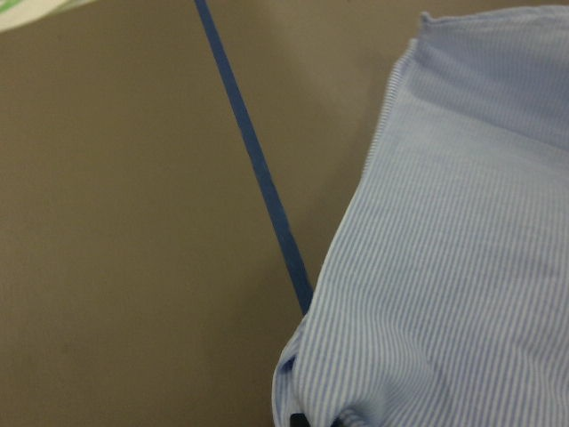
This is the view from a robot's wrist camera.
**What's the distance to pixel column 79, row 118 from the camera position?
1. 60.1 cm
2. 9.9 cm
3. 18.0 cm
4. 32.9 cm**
4

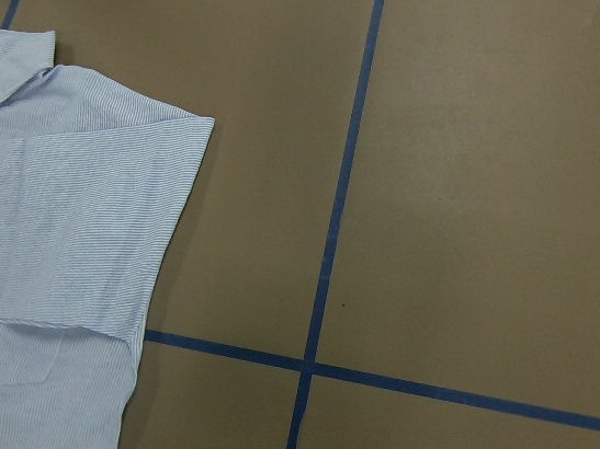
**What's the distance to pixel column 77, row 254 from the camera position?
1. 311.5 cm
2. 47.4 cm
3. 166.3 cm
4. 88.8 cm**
2

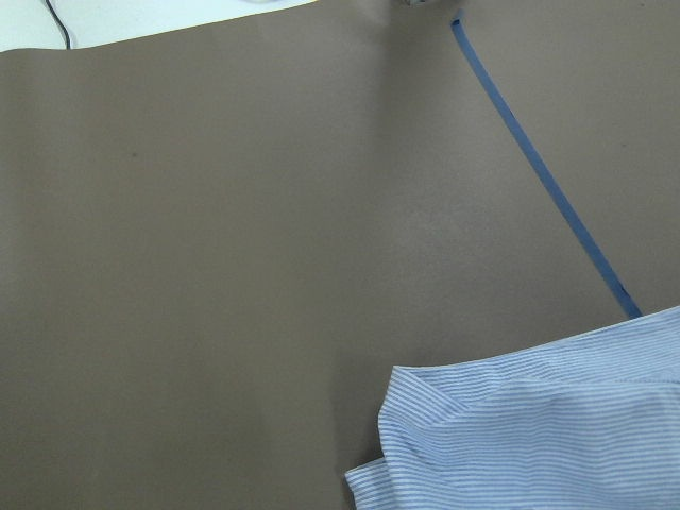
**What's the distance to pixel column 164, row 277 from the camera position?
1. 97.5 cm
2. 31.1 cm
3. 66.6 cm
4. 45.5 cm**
2

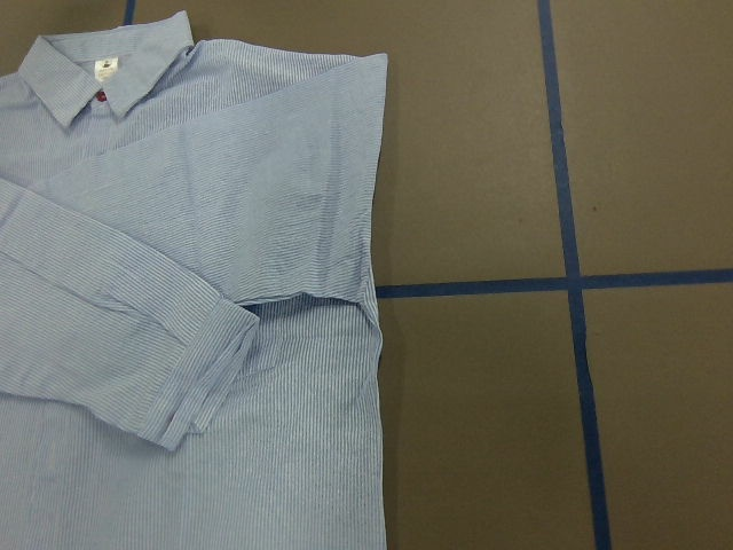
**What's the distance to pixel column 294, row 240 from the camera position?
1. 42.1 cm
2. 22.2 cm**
1

